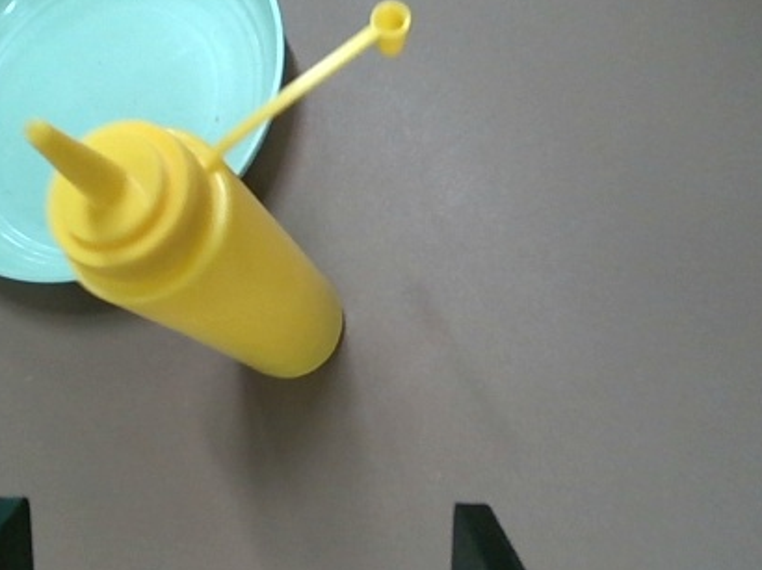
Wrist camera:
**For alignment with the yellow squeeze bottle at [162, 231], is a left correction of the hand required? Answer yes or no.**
Yes

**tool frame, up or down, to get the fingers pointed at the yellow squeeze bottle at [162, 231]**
Up

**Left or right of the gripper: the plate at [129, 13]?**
Left

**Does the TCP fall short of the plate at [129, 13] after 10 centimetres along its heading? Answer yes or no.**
Yes

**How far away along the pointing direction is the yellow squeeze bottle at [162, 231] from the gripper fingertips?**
0.9 centimetres

